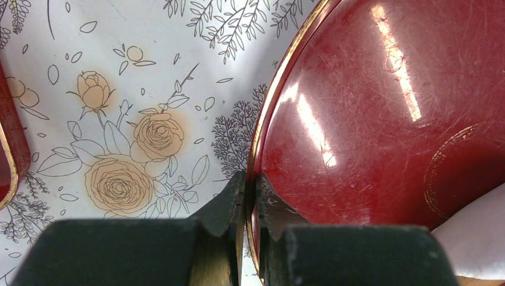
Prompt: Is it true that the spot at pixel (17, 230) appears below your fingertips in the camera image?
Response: yes

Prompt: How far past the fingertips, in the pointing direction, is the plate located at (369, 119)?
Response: about 0.023 metres

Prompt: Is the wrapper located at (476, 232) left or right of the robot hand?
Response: right

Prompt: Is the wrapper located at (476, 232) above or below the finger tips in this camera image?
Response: below

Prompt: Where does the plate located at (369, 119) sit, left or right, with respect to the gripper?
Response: right

